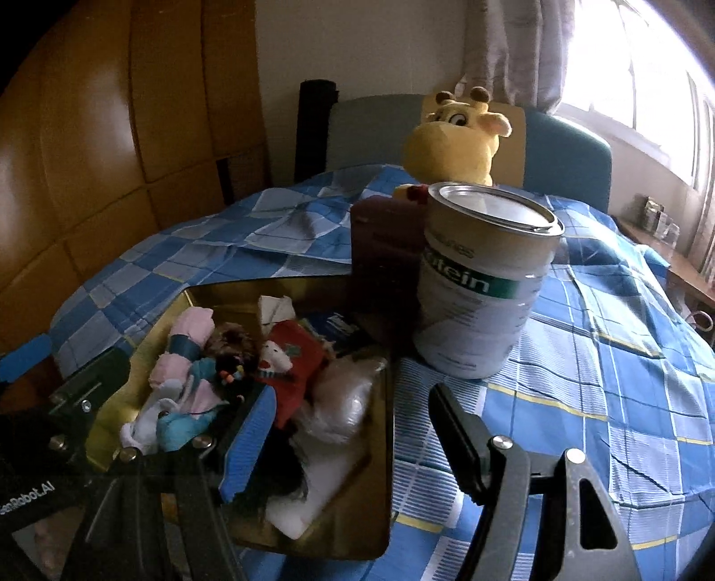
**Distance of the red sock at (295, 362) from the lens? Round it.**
0.22 m from the camera.

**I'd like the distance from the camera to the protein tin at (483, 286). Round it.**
Its depth is about 0.19 m.

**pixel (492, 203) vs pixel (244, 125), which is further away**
That would be pixel (244, 125).

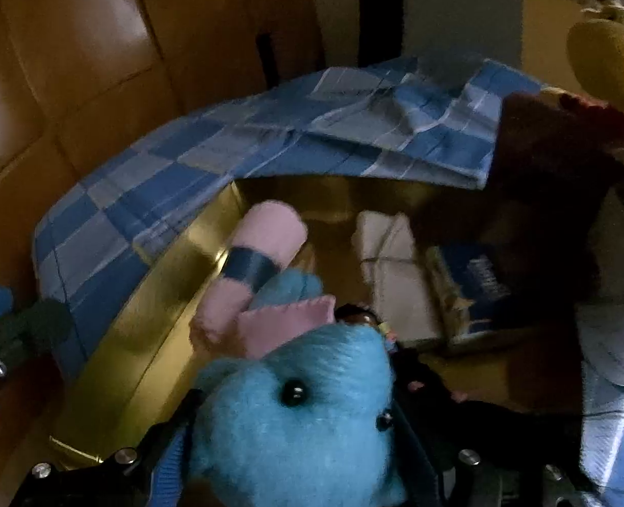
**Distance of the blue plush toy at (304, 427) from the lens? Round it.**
0.07 m from the camera.

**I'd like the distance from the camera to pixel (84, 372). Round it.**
Its depth is about 0.15 m.

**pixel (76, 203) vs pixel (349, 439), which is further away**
That would be pixel (76, 203).

